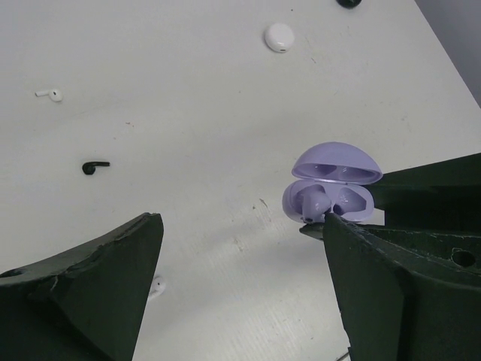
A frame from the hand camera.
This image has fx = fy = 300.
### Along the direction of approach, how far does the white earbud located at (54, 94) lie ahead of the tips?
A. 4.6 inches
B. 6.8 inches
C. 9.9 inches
C. 9.9 inches

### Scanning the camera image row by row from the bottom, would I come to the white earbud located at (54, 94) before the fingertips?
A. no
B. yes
A. no

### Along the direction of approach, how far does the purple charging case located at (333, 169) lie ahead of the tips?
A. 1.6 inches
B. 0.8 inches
B. 0.8 inches

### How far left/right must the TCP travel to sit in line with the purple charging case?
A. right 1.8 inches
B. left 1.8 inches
A. right 1.8 inches

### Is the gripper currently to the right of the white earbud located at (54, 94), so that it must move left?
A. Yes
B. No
A. Yes

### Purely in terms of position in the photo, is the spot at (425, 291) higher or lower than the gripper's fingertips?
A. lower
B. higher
A. lower

